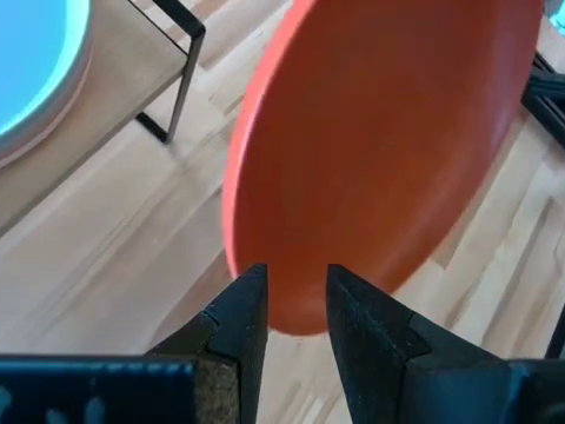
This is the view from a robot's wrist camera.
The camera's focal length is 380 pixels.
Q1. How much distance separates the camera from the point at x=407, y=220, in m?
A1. From the viewpoint of this photo, the point at x=407, y=220 is 0.222 m away.

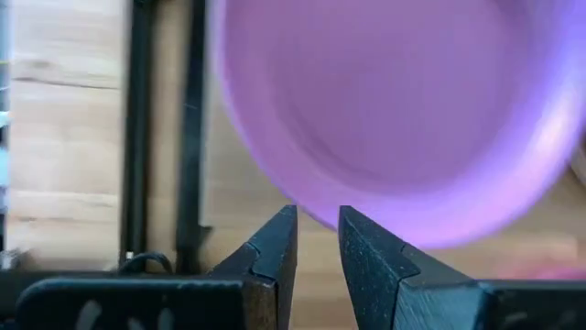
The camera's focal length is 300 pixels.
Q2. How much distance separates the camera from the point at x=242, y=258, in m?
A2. From the viewpoint of this photo, the point at x=242, y=258 is 0.066 m away.

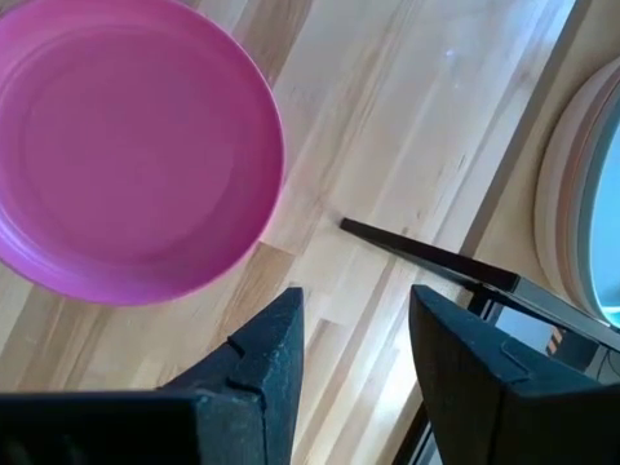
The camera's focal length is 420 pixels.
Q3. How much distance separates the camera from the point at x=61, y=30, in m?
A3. From the viewpoint of this photo, the point at x=61, y=30 is 0.245 m away.

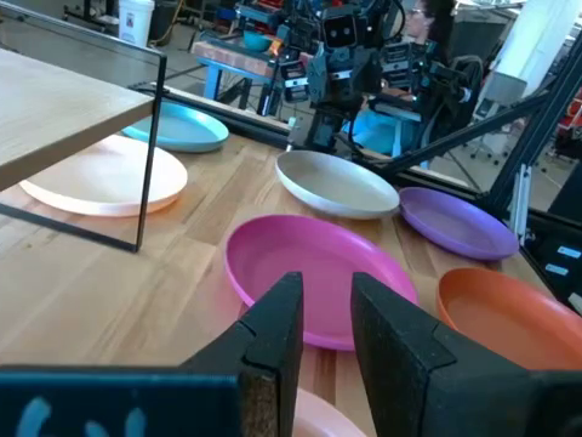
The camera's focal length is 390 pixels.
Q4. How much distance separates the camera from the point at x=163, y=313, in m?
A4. From the viewpoint of this photo, the point at x=163, y=313 is 0.316 m away.

